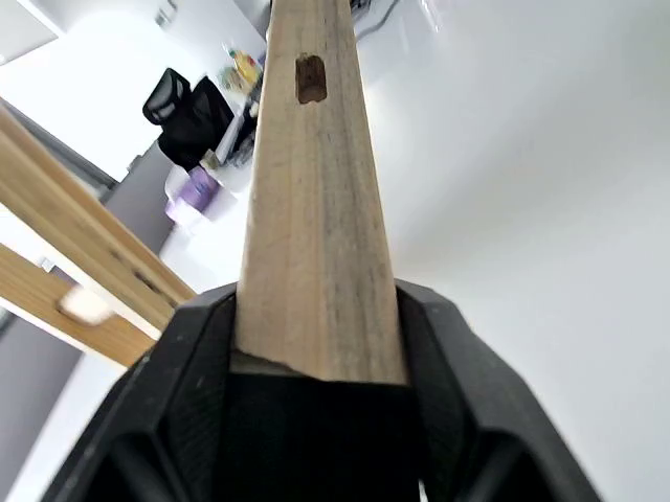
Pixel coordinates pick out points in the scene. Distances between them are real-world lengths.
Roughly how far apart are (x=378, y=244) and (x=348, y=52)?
0.278 feet

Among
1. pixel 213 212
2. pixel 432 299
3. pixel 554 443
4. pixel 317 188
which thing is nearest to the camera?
pixel 554 443

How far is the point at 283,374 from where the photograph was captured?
0.075 metres

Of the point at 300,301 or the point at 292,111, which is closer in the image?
the point at 300,301

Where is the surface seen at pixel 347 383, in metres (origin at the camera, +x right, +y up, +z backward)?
(0.004, -0.026, -0.073)

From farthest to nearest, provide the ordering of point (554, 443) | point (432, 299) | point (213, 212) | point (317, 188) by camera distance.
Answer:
point (213, 212), point (317, 188), point (432, 299), point (554, 443)

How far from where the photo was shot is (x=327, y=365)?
0.243 feet

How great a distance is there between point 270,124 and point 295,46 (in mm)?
40

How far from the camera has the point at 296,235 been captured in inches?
3.50

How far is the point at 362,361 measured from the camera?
0.244 ft

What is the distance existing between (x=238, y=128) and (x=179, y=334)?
2.885 ft

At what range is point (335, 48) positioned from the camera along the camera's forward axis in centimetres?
12.3

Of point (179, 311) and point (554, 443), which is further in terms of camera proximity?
point (179, 311)

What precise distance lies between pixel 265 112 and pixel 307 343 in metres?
0.083

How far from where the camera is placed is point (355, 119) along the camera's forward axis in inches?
4.23

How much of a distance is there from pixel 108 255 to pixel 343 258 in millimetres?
134

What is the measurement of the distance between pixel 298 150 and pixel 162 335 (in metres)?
0.068

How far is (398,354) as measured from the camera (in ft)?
0.248

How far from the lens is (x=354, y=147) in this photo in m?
0.102

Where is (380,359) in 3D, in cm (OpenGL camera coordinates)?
(1.2, -2.1, -7.5)

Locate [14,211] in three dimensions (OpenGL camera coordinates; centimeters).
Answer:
(-12.9, 2.4, -12.9)

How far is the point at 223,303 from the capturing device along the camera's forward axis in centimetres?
7.8

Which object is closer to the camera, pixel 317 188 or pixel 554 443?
pixel 554 443
